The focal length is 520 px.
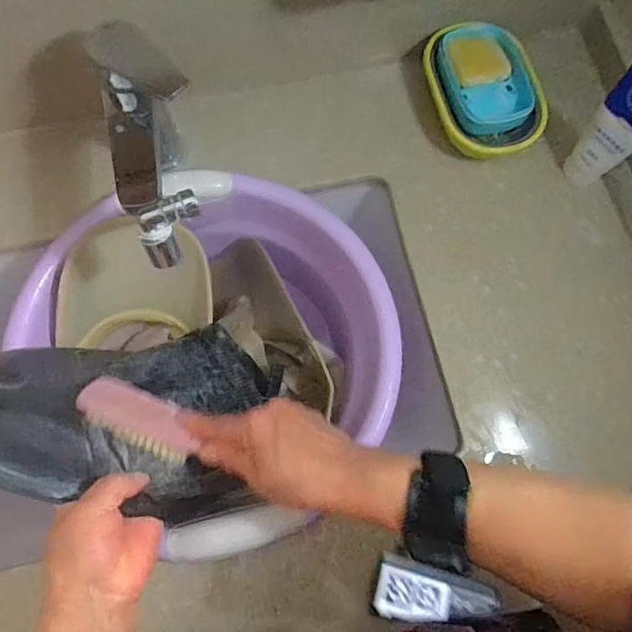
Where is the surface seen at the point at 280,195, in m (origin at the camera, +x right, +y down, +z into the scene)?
(-0.035, -0.120, 0.520)

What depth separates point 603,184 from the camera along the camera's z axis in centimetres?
55.5

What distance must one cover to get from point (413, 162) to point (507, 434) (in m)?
0.291

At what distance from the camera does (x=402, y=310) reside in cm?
53.7

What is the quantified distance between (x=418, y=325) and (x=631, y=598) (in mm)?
300

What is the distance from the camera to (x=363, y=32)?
0.552 metres

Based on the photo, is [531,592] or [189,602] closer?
[531,592]

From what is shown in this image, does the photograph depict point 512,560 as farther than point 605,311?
No

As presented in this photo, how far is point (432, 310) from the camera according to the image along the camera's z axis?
51.6 centimetres

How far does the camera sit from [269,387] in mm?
559

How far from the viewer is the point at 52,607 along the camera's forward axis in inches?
12.27

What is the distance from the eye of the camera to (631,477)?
46.9cm

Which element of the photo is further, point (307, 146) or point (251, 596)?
point (307, 146)

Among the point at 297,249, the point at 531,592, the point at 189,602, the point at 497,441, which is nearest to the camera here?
the point at 531,592

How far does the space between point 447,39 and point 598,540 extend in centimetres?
48.8

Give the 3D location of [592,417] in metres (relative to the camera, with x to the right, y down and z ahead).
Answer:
(0.258, 0.095, 0.488)

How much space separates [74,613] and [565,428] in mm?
421

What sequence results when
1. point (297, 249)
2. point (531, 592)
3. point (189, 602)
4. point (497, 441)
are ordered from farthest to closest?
1. point (297, 249)
2. point (497, 441)
3. point (189, 602)
4. point (531, 592)

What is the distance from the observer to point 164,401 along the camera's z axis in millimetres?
415

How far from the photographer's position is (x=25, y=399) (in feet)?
1.310

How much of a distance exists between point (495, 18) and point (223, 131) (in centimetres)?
31.2

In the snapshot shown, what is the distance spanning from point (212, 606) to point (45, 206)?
41.9 centimetres

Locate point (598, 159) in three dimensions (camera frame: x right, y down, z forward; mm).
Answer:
(282, -157, 522)
